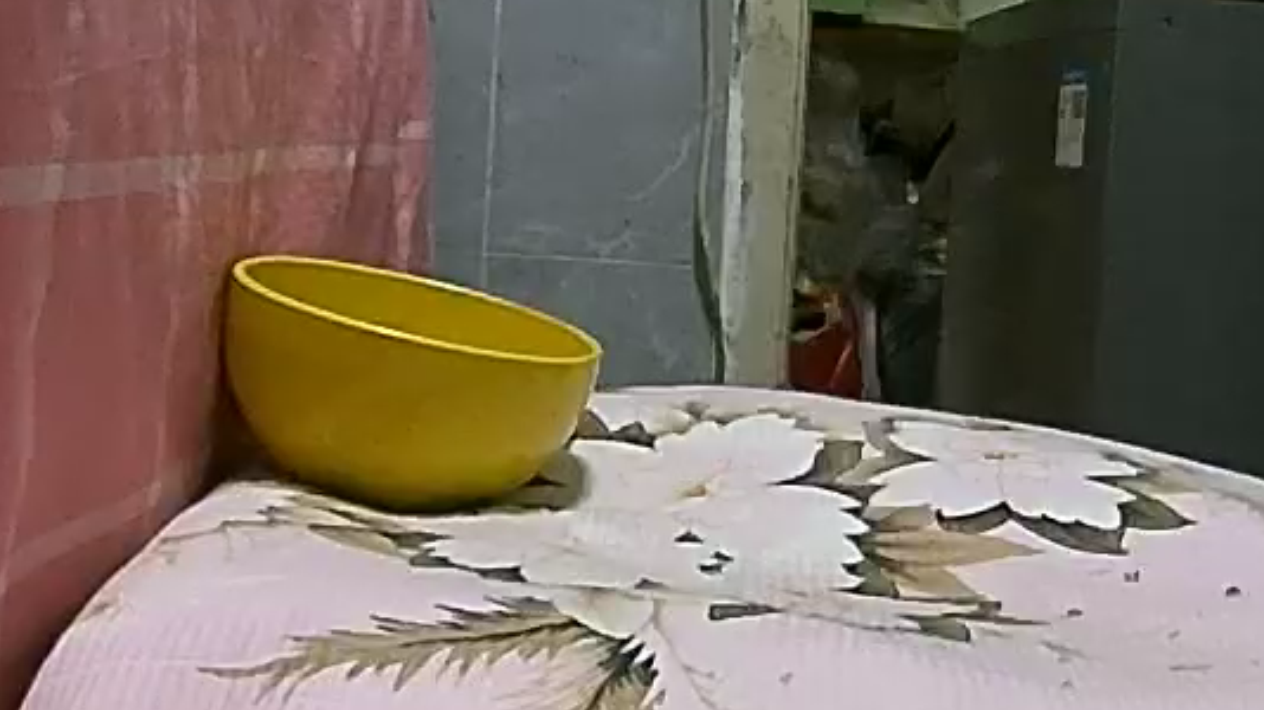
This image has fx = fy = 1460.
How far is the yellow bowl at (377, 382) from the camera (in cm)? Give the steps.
Real size ≈ 12.2 cm
Edge pixels: (225, 352), (574, 430)
Apparent size = √((574 − 225)² + (430 − 352)²) = 358 px
Depth = focal length × real size ÷ apparent size = 1460 × 12.2 ÷ 358 = 49.8 cm
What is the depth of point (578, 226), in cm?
93.0
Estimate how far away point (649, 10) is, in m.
0.897
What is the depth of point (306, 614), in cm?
35.4
